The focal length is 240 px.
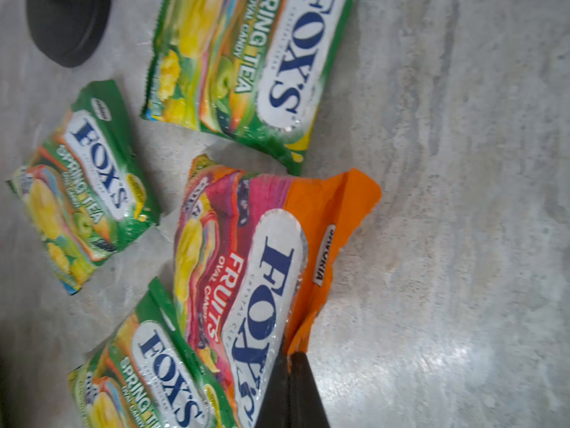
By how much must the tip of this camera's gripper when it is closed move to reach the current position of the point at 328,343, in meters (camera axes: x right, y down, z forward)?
(0.028, 0.033, 0.078)

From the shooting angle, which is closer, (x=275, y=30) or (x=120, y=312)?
(x=275, y=30)

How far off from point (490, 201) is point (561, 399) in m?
0.108

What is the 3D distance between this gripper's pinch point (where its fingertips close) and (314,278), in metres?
0.032

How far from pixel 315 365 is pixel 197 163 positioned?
165 millimetres

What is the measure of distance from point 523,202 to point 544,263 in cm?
3.3

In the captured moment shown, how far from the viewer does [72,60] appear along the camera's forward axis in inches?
10.35

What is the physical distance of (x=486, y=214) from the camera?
13.7 centimetres

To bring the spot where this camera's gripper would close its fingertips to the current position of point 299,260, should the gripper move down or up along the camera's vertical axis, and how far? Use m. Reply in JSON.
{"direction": "up", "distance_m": 0.036}

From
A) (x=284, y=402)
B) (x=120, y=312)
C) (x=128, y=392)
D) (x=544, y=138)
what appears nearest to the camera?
(x=284, y=402)

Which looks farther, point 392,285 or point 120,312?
point 120,312

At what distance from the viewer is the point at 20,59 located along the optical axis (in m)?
0.308

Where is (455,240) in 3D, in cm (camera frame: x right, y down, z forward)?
(10.5, 1.5, 14.3)

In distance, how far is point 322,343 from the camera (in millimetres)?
172

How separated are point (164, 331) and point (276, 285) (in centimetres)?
15.4

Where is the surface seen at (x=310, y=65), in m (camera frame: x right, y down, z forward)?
(0.016, -0.083, 0.149)

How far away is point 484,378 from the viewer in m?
0.136

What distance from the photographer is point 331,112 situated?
0.171 metres

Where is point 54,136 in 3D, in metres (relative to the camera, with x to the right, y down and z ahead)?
(-0.208, -0.066, 0.227)

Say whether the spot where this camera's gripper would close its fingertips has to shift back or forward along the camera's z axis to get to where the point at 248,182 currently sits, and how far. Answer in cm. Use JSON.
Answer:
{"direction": "forward", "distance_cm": 4.2}

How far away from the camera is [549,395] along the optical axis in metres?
0.125

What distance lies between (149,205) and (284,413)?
19.2 cm

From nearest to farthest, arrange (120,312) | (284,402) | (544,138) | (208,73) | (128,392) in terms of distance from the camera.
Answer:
(284,402)
(544,138)
(208,73)
(128,392)
(120,312)

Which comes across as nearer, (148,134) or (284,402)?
(284,402)

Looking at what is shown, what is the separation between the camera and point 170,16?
0.185 meters

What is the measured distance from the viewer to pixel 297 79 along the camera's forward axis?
0.151 metres

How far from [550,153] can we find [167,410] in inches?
12.19
